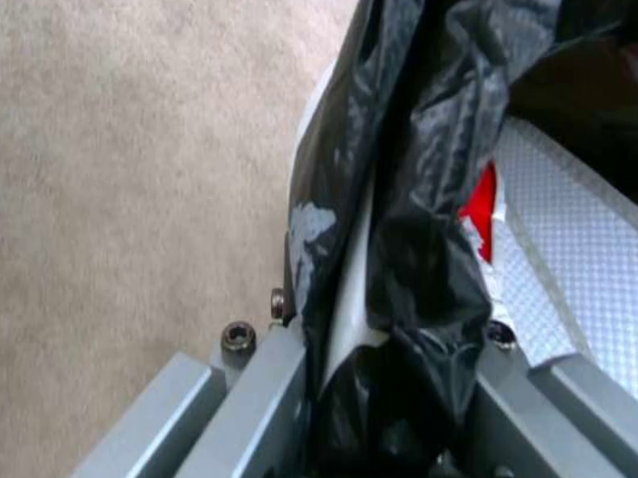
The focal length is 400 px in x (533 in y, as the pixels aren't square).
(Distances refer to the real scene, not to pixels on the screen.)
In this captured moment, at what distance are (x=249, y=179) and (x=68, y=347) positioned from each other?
11.45 inches

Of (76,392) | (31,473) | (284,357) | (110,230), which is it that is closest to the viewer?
(284,357)

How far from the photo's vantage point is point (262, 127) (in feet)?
2.08

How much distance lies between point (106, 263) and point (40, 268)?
0.196 ft

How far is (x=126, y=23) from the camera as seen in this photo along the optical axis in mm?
532

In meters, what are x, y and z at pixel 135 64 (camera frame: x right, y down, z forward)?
(-0.251, -0.179, 0.521)

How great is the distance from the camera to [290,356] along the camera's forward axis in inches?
3.57

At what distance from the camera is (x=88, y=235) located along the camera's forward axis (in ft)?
1.36

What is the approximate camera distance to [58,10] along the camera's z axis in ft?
1.55

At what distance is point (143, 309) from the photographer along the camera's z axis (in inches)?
16.76

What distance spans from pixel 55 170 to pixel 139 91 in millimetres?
143

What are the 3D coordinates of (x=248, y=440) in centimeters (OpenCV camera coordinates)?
(-1.3, 2.7, 7.2)

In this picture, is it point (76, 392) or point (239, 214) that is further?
point (239, 214)

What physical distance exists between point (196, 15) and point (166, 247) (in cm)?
32.3

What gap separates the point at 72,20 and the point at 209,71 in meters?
0.19

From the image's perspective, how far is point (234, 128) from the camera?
595mm

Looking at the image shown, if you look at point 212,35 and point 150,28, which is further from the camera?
point 212,35

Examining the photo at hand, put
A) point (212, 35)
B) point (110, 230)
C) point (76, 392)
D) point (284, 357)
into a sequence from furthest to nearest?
point (212, 35) > point (110, 230) > point (76, 392) > point (284, 357)

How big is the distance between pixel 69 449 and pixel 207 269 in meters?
0.20

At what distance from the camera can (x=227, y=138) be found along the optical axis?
58.0 centimetres

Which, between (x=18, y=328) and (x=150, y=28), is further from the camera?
(x=150, y=28)

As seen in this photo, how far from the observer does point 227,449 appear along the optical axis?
7.1 cm

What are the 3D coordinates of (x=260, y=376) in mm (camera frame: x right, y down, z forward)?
(-13, 22, 86)
